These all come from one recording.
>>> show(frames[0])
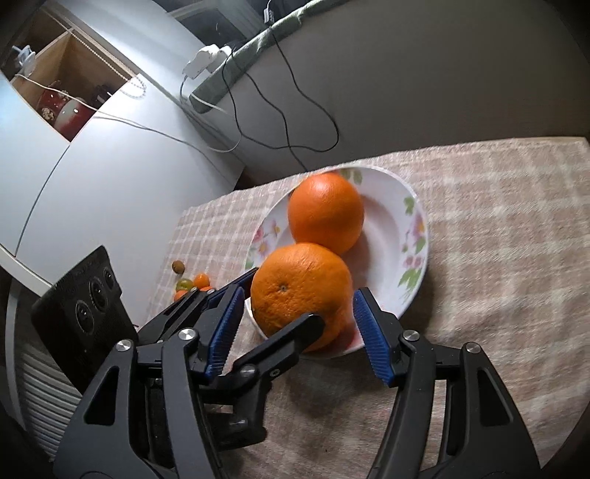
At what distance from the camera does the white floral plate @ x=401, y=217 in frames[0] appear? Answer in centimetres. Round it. The depth is 16 centimeters.
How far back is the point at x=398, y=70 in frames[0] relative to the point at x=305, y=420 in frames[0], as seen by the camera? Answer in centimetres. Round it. It's 20 centimeters deeper.
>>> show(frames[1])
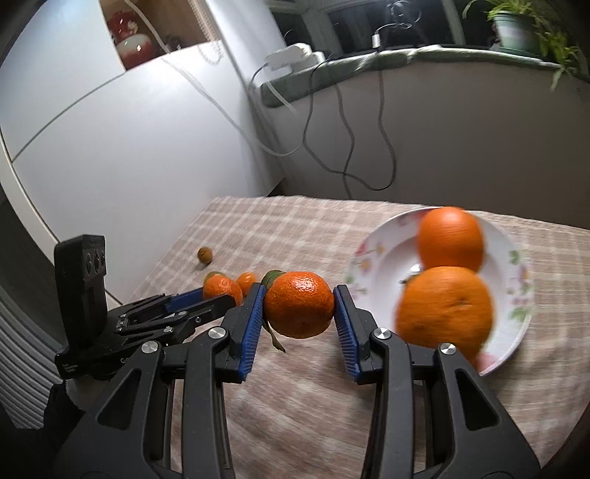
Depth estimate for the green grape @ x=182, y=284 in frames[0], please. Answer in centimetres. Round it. It's about 33 centimeters away.
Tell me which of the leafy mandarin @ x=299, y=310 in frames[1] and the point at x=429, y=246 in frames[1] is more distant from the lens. The point at x=429, y=246 in frames[1] lies farther out.
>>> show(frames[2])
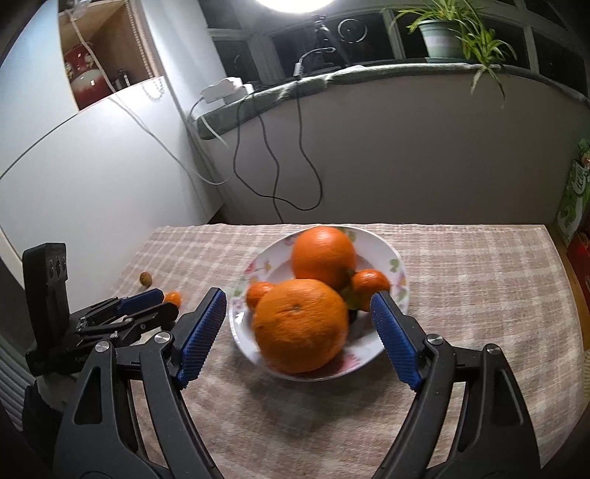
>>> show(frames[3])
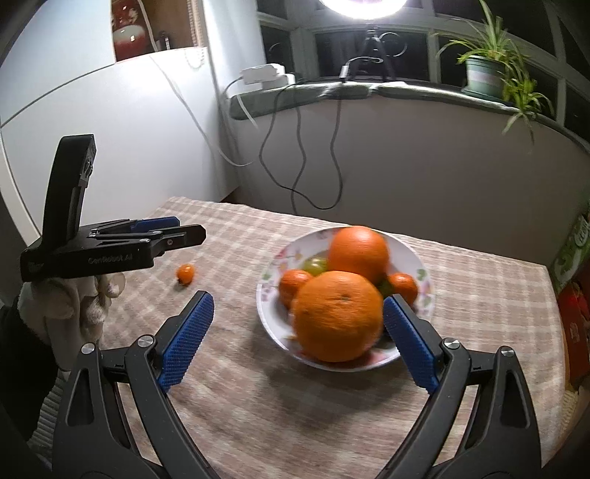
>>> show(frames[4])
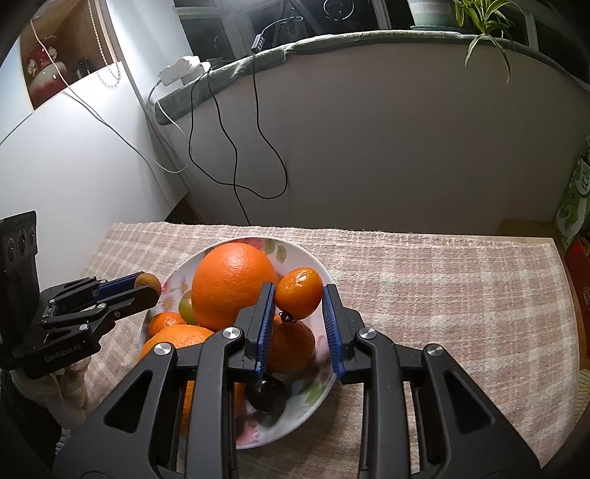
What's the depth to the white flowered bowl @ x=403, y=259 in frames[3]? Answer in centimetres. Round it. Its depth is about 24 centimeters.
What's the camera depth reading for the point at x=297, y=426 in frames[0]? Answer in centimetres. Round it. The point at x=297, y=426 in frames[0] sits about 14 centimeters away.
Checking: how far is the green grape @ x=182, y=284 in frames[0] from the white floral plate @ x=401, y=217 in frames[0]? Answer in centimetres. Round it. 33 centimeters
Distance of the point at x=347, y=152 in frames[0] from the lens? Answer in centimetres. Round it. Approximately 60 centimeters.
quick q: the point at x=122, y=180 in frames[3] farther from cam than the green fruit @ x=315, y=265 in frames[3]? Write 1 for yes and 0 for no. 1
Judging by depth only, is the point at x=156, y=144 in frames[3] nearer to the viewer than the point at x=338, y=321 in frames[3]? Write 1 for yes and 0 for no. 0
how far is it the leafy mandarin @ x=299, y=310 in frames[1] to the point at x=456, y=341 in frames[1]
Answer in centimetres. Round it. roughly 9 centimeters
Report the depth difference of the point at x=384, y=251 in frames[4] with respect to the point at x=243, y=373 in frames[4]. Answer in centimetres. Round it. It's 13 centimeters farther away.
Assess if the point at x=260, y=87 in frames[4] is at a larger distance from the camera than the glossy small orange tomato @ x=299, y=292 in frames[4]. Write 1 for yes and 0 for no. 1
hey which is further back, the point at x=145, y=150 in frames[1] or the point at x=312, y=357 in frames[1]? That's the point at x=145, y=150 in frames[1].
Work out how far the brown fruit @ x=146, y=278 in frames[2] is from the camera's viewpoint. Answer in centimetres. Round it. It's about 34 centimeters away.
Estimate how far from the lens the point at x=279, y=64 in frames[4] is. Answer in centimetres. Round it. 35 centimeters or so.
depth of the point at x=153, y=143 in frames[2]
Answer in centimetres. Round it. The depth is 52 centimeters.
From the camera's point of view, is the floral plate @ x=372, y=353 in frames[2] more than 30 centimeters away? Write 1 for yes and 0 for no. 0
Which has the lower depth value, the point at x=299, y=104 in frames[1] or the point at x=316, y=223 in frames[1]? Should be the point at x=316, y=223 in frames[1].
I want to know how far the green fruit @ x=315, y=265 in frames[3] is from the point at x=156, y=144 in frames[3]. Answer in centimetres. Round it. Best guess: 51 centimeters.
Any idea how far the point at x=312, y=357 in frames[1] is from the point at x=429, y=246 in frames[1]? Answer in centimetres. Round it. About 14 centimeters.
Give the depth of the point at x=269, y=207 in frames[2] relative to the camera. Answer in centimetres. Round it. Roughly 73 centimeters.
